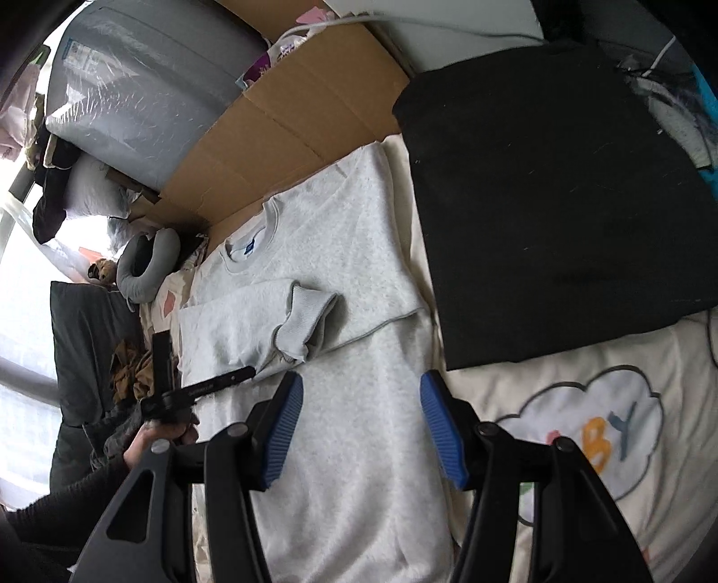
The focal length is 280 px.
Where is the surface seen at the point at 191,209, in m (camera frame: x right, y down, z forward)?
(-0.531, -0.294, 0.711)

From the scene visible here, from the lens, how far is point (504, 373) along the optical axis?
0.201 meters

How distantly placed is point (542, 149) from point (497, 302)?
0.140m

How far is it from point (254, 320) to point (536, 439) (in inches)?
15.91

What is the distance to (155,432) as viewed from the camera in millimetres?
245

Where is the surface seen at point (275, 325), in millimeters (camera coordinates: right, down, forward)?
(-121, 33, 378)

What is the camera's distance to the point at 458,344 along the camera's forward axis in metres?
0.210

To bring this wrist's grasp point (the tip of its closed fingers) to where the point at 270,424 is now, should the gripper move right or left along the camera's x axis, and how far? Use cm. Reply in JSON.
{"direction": "left", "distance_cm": 3.1}

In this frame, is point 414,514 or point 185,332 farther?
point 185,332

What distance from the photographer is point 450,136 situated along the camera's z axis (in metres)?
0.229

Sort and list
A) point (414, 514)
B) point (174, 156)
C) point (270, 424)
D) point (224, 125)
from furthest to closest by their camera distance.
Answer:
point (174, 156), point (224, 125), point (414, 514), point (270, 424)

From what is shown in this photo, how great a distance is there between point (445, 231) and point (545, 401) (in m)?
0.169

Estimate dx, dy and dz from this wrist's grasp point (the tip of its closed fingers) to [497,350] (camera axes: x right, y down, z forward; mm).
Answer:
(100, -1, 54)

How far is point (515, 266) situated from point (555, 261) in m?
0.032

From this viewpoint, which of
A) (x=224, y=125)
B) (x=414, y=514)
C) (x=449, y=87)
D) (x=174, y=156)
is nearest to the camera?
(x=414, y=514)

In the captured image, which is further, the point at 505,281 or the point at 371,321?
the point at 371,321

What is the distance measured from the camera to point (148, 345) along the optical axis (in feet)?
2.371

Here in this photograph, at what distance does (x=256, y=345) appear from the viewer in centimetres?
39.3

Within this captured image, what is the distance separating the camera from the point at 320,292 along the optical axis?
33.8 cm

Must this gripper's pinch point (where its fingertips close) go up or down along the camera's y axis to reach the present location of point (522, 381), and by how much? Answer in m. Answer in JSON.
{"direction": "down", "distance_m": 0.028}

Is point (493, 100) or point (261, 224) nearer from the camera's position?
point (493, 100)

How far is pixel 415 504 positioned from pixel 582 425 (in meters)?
0.154

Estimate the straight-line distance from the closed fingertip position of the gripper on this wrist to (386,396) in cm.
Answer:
12.8

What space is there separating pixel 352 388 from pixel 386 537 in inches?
6.62

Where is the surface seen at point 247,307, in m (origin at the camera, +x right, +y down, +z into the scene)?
(-0.191, 0.008, 0.439)

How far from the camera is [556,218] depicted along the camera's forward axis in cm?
15.8

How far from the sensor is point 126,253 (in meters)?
0.706
